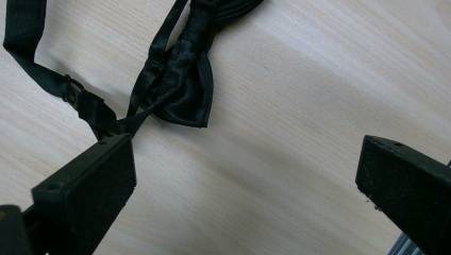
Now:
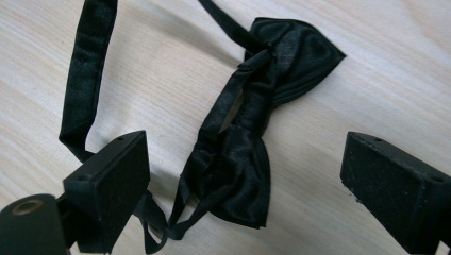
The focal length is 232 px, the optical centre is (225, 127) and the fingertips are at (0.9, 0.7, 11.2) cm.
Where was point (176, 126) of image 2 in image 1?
[128, 47]
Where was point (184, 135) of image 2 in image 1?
[136, 55]
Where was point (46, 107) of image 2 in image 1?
out of view
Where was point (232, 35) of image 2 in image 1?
out of view
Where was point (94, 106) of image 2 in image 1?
[41, 16]
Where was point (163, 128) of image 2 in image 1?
[115, 48]
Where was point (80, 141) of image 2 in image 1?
[28, 54]
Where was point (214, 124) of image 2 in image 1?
[162, 39]
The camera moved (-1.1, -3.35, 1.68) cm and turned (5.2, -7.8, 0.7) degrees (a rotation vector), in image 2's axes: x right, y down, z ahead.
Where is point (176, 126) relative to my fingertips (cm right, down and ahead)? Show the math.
Match in image 1: (128, 47)
Lens distortion: small
Without the rotation = (128, 47) rotated by (-5.2, 7.8, -0.7) degrees = (165, 74)
Disparity in y = 74 − 126 = -52 px
Pixels from centre = 74 − 127 = -53 px
Depth = (focal length × move down − pixels from centre × move ahead) ÷ disparity = (232 × (-3.35) − (-53) × 1.68) ÷ (-52) = (-777.2 − (-89.04)) ÷ (-52) = -688.16 ÷ (-52) = 13.2 cm
Right of the camera = (x − centre x) × depth ÷ focal length = (176 − 225) × 13.2 ÷ 232 = -2.8 cm
Down from the camera = (y − centre y) × depth ÷ focal length = (126 − 127) × 13.2 ÷ 232 = -0.1 cm
From the fingertips = (right, down, depth) − fingertips = (-2.8, -0.1, 13.2) − (0.9, 0.7, 11.2) = (-3.7, -0.8, 2.0) cm
Between the fingers? no
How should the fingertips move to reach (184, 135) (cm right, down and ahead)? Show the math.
Match in image 1: (136, 55)
Lens distortion: small
Without the rotation = (136, 55) rotated by (-5.2, 7.8, -0.7) degrees = (172, 81)
Disparity in y = 81 − 135 = -54 px
Pixels from centre = 81 − 127 = -46 px
Depth = (focal length × move down − pixels from centre × move ahead) ÷ disparity = (232 × (-3.35) − (-46) × 1.68) ÷ (-54) = (-777.2 − (-77.28)) ÷ (-54) = -699.92 ÷ (-54) = 13.0 cm
Right of the camera = (x − centre x) × depth ÷ focal length = (184 − 225) × 13.0 ÷ 232 = -2.3 cm
Down from the camera = (y − centre y) × depth ÷ focal length = (135 − 127) × 13.0 ÷ 232 = 0.4 cm
From the fingertips = (right, down, depth) − fingertips = (-2.3, 0.4, 13.0) − (0.9, 0.7, 11.2) = (-3.2, -0.3, 1.8) cm
Between the fingers? no
